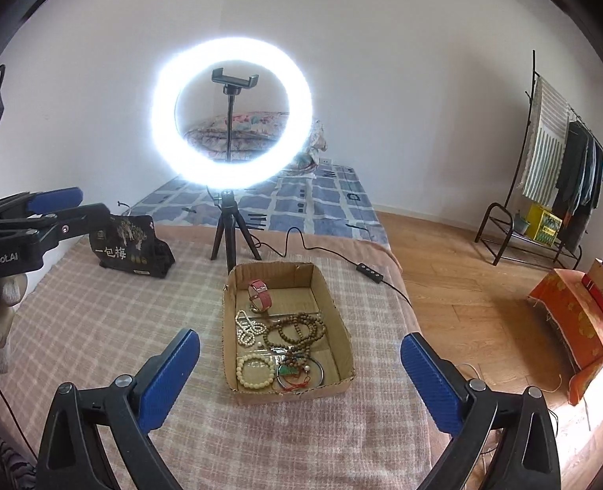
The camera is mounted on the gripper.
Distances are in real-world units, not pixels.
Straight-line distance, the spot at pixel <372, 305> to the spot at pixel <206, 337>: 13 inches.
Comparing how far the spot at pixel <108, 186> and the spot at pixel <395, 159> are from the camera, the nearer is the spot at pixel <108, 186>.
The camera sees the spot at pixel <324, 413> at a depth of 11 inches.
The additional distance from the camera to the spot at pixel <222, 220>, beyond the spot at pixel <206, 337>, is 4 inches.
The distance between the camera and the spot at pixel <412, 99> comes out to 52 inches.
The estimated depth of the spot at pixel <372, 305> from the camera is 19 inches.
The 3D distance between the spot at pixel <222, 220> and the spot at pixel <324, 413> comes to 16 inches.
